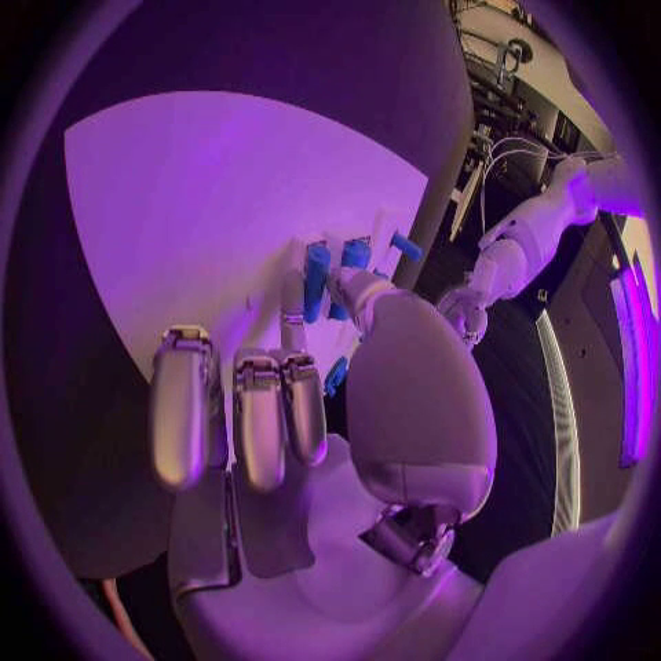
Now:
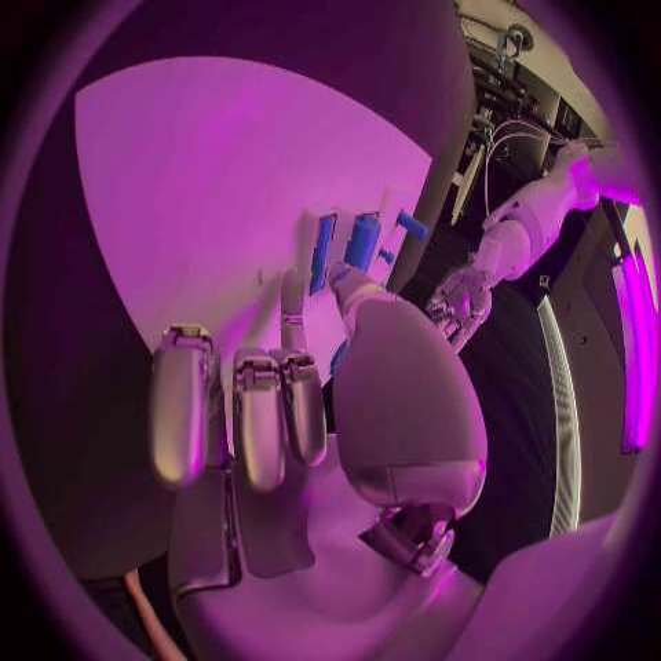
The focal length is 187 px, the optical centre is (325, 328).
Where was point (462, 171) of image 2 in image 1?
[460, 187]
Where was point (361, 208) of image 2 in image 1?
[351, 233]
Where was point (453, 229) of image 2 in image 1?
[452, 245]
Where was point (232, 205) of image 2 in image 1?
[217, 238]
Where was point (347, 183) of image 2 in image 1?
[337, 209]
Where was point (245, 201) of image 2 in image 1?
[231, 233]
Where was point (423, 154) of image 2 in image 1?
[419, 175]
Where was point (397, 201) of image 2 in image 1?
[390, 223]
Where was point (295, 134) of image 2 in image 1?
[281, 163]
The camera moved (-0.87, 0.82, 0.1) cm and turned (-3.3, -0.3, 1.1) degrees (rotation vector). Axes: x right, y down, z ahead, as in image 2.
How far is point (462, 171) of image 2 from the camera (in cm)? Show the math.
Match in image 1: (460, 187)
Lens distortion: too large to triangulate
Estimated depth: about 101.6 cm
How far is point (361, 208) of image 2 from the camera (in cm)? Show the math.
Match in image 1: (351, 233)
Lens distortion: too large to triangulate
Estimated depth: about 15.7 cm
